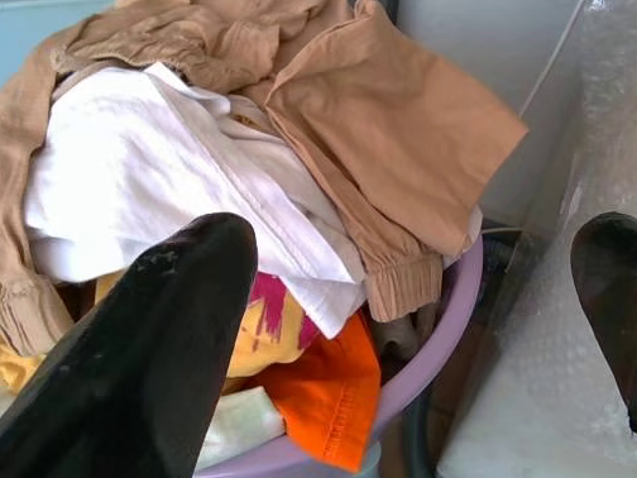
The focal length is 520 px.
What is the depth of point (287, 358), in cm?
24.6
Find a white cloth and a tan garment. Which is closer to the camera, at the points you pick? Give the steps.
White cloth: at (144, 153), depth ~ 22.5 cm
Tan garment: at (397, 132), depth ~ 33.1 cm
Comparison: 22.5 < 33.1
Closer: white cloth
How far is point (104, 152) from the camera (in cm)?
22.2
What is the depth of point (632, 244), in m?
0.086
